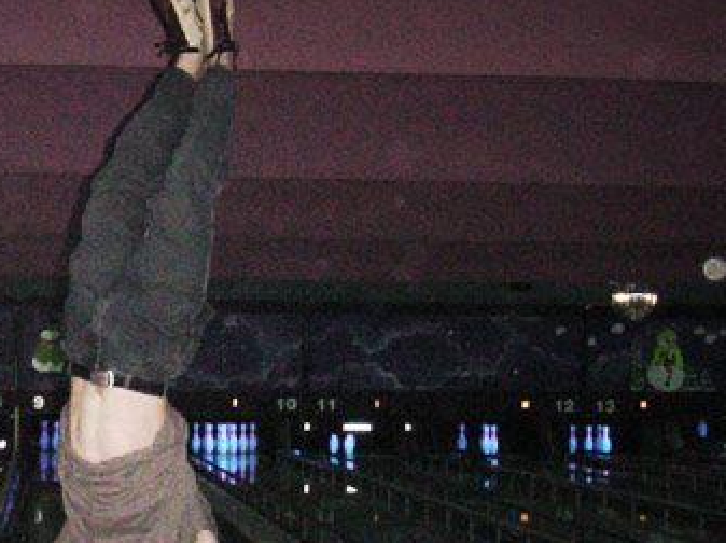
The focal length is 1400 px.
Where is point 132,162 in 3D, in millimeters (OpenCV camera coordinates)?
(-551, -260, 3355)

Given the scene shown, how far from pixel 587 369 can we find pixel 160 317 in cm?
1502

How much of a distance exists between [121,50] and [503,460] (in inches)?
499

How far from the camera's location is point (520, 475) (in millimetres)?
16512

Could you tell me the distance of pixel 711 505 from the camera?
1293 centimetres

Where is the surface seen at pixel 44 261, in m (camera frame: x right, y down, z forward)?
(-3.06, -0.09, 13.40)

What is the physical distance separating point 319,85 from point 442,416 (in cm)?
1038

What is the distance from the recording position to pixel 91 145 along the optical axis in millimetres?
7959

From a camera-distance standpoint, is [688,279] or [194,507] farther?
[688,279]

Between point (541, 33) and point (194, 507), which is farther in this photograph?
point (541, 33)

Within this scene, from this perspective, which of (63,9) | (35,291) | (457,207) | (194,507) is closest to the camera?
(194,507)

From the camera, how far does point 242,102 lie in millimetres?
7777

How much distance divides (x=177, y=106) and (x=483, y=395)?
14356mm

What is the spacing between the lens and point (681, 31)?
6.86 m

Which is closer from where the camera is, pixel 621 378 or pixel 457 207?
pixel 457 207

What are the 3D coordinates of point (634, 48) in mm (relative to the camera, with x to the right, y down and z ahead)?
(1300, -1066, 6837)

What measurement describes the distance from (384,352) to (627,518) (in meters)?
5.78

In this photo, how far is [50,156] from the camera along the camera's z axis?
799 centimetres

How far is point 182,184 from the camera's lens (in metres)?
3.33

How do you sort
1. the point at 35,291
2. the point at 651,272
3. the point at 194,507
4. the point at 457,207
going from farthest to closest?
the point at 35,291 > the point at 651,272 > the point at 457,207 > the point at 194,507

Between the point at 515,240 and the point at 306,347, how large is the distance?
6.35m

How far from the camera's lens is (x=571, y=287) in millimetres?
17016

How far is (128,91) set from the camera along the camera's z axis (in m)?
7.51
